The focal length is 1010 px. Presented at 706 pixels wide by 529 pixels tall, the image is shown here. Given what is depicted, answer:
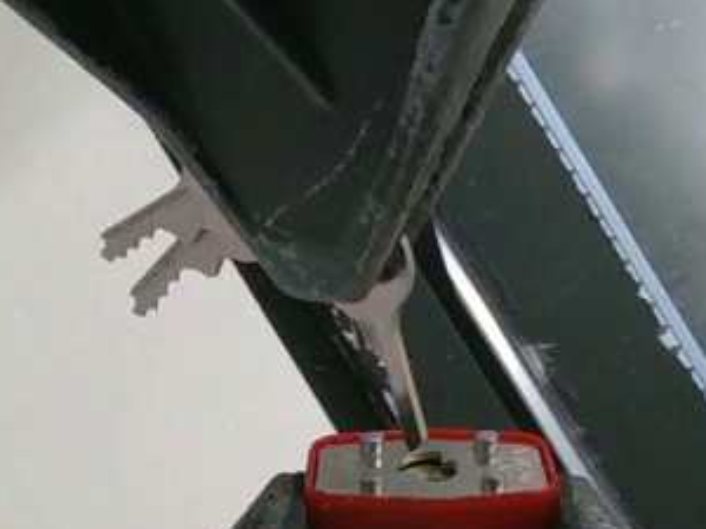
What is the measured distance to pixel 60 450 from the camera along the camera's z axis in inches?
15.44

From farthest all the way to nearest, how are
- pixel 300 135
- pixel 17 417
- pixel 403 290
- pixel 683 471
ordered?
1. pixel 683 471
2. pixel 17 417
3. pixel 403 290
4. pixel 300 135

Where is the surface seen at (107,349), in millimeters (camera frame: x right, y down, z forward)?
(-94, 34, 401)

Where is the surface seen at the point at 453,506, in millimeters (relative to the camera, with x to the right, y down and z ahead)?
(13, 31, 127)

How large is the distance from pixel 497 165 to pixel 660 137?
0.077m

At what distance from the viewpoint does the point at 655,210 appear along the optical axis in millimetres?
437

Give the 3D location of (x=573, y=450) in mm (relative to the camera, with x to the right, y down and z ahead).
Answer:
(93, 78, 415)

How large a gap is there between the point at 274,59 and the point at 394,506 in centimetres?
6.1

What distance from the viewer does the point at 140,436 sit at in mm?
397

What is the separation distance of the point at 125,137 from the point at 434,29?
35.2 centimetres

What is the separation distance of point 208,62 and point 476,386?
13.02 inches

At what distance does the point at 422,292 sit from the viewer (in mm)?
420

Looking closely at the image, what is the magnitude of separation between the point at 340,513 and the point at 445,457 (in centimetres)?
1.8

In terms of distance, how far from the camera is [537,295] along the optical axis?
421 millimetres

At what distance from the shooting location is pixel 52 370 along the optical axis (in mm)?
397

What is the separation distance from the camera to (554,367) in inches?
16.40

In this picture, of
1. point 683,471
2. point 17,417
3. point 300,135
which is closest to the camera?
point 300,135

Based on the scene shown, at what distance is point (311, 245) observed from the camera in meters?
0.115

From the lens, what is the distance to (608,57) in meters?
0.445

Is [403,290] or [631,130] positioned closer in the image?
[403,290]

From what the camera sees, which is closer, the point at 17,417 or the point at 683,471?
the point at 17,417

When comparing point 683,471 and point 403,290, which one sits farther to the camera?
point 683,471

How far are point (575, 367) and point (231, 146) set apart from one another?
33.3 cm
